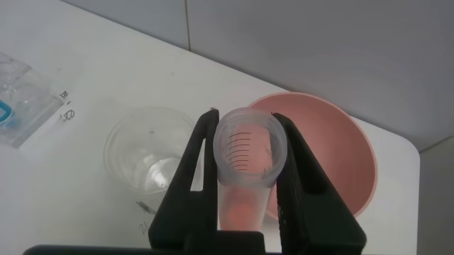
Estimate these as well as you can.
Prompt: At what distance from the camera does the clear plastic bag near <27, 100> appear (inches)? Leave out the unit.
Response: 11.7

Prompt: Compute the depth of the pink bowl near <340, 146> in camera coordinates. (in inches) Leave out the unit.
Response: 10.6

